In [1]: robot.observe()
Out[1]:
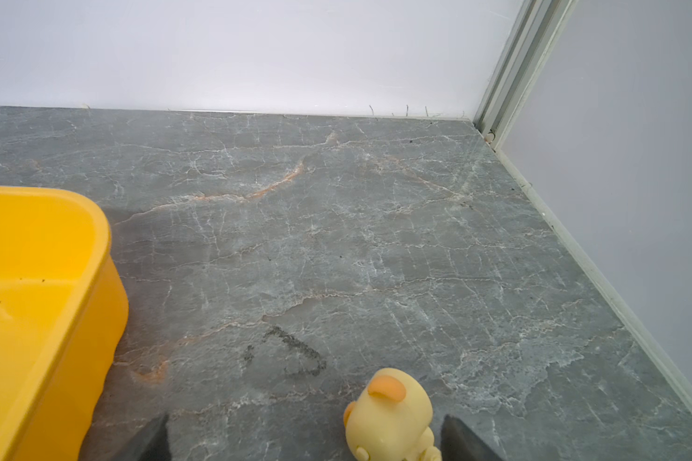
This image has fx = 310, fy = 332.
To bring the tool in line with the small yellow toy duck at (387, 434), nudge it right.
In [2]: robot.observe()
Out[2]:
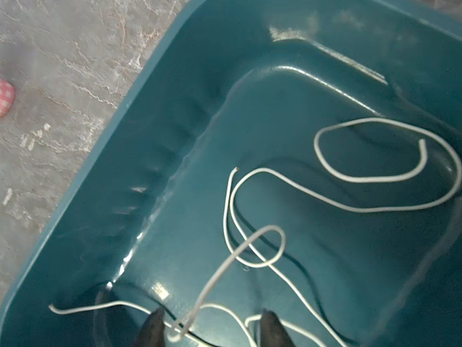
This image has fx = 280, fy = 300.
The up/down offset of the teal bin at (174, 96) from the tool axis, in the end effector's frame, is 5.0 centimetres up.
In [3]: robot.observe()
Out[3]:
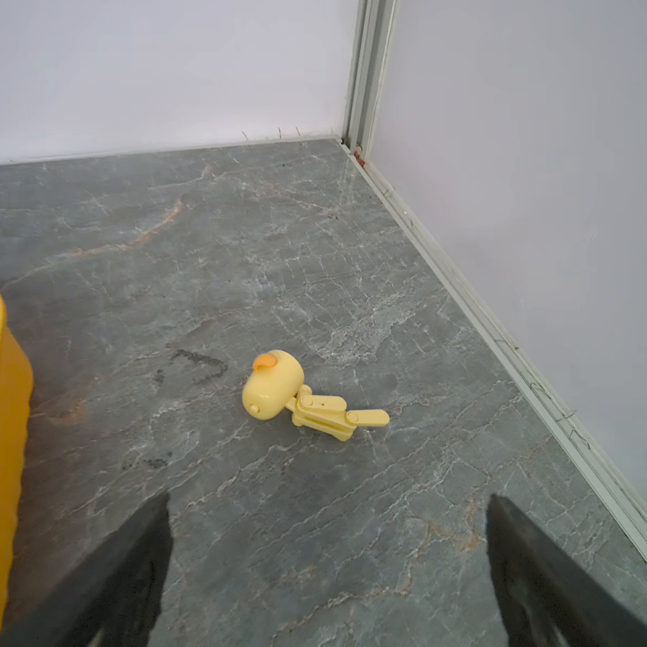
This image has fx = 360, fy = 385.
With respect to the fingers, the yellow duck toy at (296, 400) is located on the left.
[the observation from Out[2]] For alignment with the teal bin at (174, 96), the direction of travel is left.
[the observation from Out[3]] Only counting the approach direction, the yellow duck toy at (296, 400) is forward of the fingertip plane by 12.3 centimetres.
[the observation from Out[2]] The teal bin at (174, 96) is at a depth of 14.9 centimetres.
